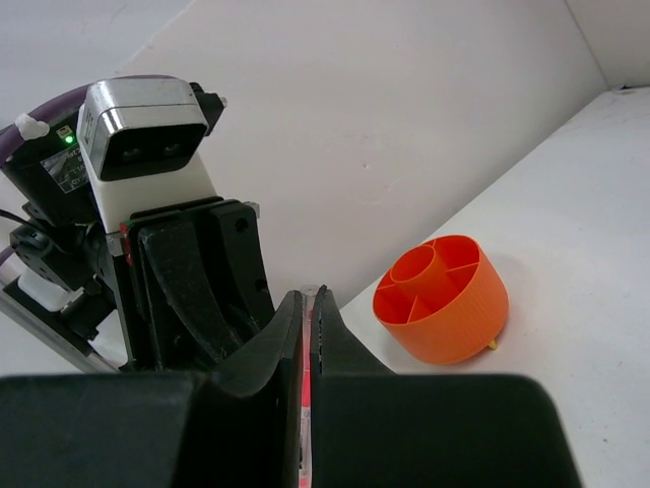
point (122, 106)/point (561, 392) closer to camera = point (122, 106)
depth diff point (311, 138) - point (200, 295) (centimetres) = 51.9
point (68, 186) camera depth (centimetres) = 22.0
